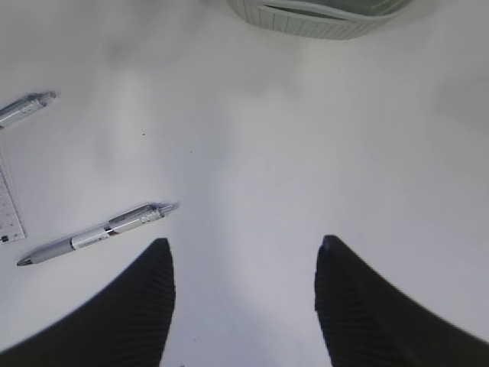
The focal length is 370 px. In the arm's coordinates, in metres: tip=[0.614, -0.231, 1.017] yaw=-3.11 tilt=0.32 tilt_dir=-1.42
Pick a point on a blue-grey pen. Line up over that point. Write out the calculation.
Blue-grey pen: at (148, 213)
Going straight down, the gripper lands at: (247, 168)
Gap right in the image ≈ -0.088 m
Gap up in the image ≈ -0.038 m
Image right, in the arm's axes = (cos(yaw), sin(yaw)) = (cos(-3.11), sin(-3.11)) = (-1.000, -0.032)
Image up, in the arm's axes = (-sin(yaw), cos(yaw)) = (0.032, -1.000)
Move = gap right × image right + gap up × image up = -0.088 × (-1.000, -0.032) + (-0.038) × (0.032, -1.000) = (0.087, 0.041) m
Goal = tip + move = (0.614, -0.231) + (0.087, 0.041) = (0.701, -0.190) m
Distance to move = √(0.087² + 0.041²) = 0.096 m
Lined up already (within 0.02 m)? 0.096 ≥ 0.02, so no
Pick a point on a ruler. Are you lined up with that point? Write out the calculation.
Ruler: at (12, 232)
Going straight down, the gripper lands at: (247, 168)
Gap right in the image ≈ -0.215 m
Gap up in the image ≈ -0.057 m
Image right, in the arm's axes = (cos(yaw), sin(yaw)) = (cos(-3.11), sin(-3.11)) = (-1.000, -0.032)
Image up, in the arm's axes = (-sin(yaw), cos(yaw)) = (0.032, -1.000)
Move = gap right × image right + gap up × image up = -0.215 × (-1.000, -0.032) + (-0.057) × (0.032, -1.000) = (0.213, 0.064) m
Goal = tip + move = (0.614, -0.231) + (0.213, 0.064) = (0.827, -0.167) m
Distance to move = √(0.213² + 0.064²) = 0.222 m
Lined up (within 0.02 m)? 0.222 ≥ 0.02, so no
